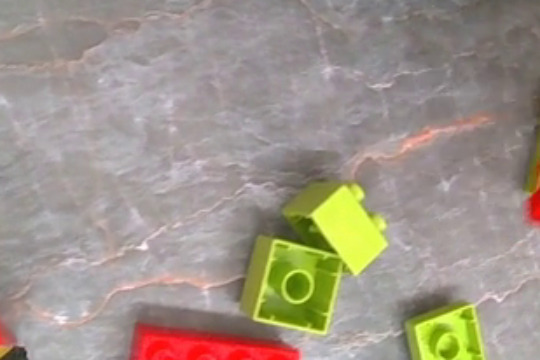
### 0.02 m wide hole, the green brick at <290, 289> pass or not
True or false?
false

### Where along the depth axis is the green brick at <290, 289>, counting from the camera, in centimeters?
It's roughly 27 cm from the lens.

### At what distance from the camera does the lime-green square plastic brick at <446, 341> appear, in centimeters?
It's roughly 31 cm from the lens.

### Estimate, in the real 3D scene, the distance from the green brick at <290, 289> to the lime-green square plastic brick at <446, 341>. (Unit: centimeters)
Around 9 cm, point to point.

